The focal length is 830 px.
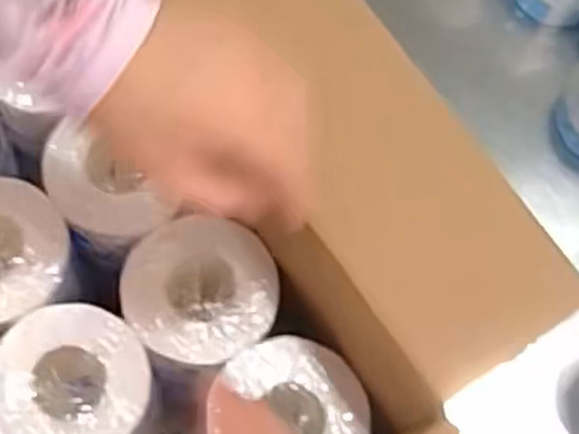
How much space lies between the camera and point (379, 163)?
0.450 meters

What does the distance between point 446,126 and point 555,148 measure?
0.446 m

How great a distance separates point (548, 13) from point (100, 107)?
624 millimetres

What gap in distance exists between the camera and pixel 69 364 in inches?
19.86

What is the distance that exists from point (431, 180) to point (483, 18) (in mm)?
559

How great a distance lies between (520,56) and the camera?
930 millimetres

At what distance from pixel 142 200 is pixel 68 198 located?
50 mm

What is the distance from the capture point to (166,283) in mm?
527

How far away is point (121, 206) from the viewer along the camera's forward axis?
21.42 inches

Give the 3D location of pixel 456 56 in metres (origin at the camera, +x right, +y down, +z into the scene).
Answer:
(0.202, -0.195, 1.013)

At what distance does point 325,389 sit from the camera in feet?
1.659

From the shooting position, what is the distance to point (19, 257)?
52.2cm

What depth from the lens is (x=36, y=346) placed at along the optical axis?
505 millimetres

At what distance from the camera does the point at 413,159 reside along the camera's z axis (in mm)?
450

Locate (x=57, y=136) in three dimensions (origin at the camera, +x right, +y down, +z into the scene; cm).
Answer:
(-15.5, -5.3, 55.3)

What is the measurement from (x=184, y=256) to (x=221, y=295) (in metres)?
0.037

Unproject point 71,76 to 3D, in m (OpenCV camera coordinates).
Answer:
(-0.092, -0.059, 0.350)
